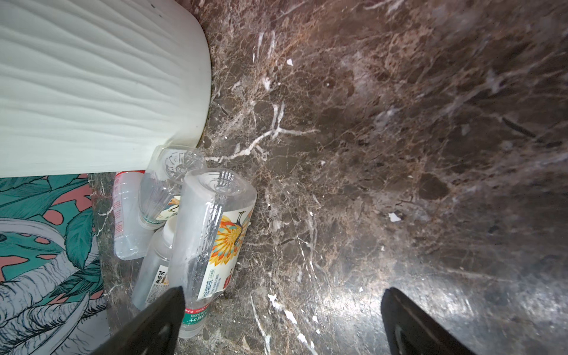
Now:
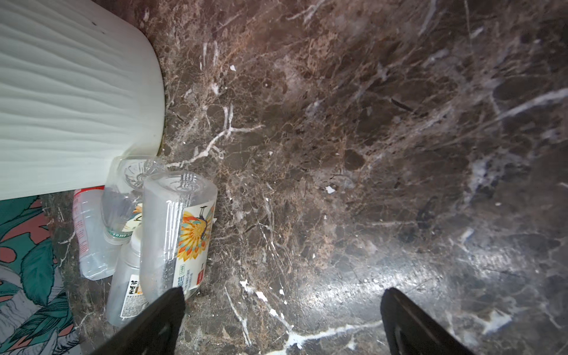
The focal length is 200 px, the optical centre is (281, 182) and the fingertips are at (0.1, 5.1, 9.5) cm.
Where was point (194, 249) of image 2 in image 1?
[226, 255]
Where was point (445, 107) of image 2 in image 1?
out of view
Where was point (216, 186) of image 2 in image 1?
[255, 189]
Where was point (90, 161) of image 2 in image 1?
[134, 147]
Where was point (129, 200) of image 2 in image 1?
[167, 191]
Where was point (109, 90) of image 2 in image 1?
[159, 76]
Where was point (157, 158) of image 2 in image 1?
[196, 150]
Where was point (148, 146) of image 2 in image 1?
[189, 136]
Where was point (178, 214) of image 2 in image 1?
[215, 218]
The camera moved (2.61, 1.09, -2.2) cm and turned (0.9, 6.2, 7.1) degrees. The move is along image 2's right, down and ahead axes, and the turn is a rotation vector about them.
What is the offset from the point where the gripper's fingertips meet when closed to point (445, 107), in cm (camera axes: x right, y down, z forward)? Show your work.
Match in image 1: out of view, so can't triangulate
Estimated depth: about 13.5 cm
Right of the camera: about 11.2 cm
Down from the camera: about -4.7 cm
Offset = (right, down, depth) - fingertips = (11.2, -4.7, 13.5) - (0.1, 5.1, 9.5) = (11.1, -9.8, 4.0) cm
Between the fingers? no
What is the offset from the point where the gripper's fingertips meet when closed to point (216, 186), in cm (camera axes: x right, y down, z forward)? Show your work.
Match in image 1: (255, 189)
Lens distortion: small
With the camera's turn undone = (255, 189) rotated by (-0.9, -6.2, -7.1) degrees = (234, 197)
Disparity in x = 234 - 216 = 18 px
Pixels from centre = 234 - 281 = -47 px
Depth = (focal length * move right - pixels from centre * move ahead) / disparity = (200 * 2.61 - (-47) * (-2.2)) / 18 = (522 - 103.4) / 18 = 418.6 / 18 = 23.3 cm
Right of the camera = (x - centre x) * depth / focal length = (216 - 281) * 23.3 / 200 = -7.6 cm
Down from the camera = (y - centre y) * depth / focal length = (186 - 182) * 23.3 / 200 = 0.5 cm
Offset = (right, down, depth) - fingertips = (-7.6, 0.5, 23.3) - (0.1, 5.1, 9.5) = (-7.7, -4.6, 13.8) cm
Between the fingers? no
